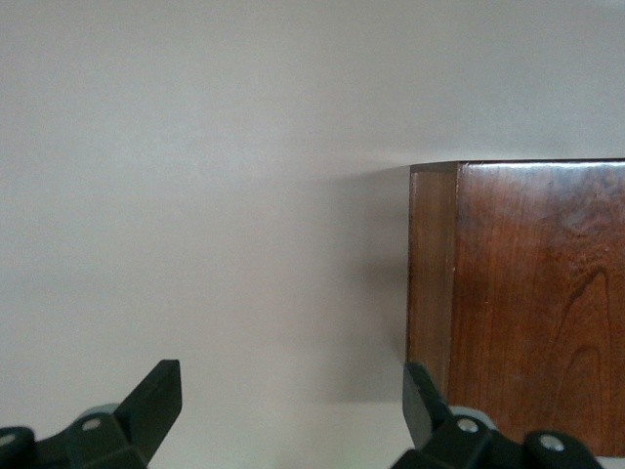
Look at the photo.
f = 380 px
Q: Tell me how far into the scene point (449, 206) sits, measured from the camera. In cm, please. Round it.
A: 42 cm
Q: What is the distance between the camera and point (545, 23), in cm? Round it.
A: 56 cm
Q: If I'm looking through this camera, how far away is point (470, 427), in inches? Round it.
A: 4 in
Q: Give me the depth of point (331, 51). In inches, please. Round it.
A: 23 in
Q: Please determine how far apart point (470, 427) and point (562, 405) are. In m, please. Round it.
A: 0.43 m
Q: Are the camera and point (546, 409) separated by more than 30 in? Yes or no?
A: No
